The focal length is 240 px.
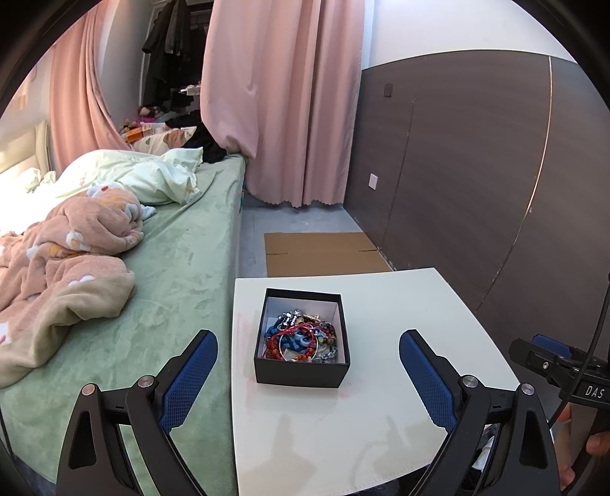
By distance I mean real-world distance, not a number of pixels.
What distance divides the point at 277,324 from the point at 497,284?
72.4 cm

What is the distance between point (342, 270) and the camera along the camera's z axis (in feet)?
3.944

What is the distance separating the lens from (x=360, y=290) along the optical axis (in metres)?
0.418

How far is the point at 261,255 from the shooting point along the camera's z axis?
1.246 meters

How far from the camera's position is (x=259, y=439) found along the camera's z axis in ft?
0.648

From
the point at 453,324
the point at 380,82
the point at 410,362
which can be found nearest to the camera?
the point at 410,362

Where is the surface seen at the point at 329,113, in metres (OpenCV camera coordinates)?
(0.153, -1.037, 1.352)

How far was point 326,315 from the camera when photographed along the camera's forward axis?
34.1 cm

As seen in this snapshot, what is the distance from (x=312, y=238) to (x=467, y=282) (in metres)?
0.946

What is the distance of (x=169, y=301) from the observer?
0.341 meters

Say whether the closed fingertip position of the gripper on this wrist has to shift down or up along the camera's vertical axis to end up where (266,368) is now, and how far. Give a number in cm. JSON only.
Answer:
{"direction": "down", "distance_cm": 7.6}

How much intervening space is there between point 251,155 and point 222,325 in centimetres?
135.5

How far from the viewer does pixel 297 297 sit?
12.72 inches

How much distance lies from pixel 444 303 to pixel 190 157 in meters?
1.155

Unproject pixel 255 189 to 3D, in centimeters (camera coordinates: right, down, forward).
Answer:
(-37.6, -55.6, 163.7)

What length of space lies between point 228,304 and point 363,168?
4.662 ft

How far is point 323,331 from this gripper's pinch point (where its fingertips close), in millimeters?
173

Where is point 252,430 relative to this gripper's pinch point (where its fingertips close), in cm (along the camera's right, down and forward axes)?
(-5.9, 14.5, 7.5)

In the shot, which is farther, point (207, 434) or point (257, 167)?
point (257, 167)

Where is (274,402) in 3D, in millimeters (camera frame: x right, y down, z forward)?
(-37, 159, 239)

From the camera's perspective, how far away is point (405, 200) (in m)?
1.088

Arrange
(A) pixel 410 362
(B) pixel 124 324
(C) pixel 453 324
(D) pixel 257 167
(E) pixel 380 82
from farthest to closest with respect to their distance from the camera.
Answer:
(D) pixel 257 167 > (E) pixel 380 82 > (C) pixel 453 324 > (B) pixel 124 324 > (A) pixel 410 362

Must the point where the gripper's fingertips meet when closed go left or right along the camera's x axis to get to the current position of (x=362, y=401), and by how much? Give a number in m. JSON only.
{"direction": "right", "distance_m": 0.069}

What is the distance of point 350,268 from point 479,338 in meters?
0.911

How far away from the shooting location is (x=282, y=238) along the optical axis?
141.5 centimetres

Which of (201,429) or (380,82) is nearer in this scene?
(201,429)
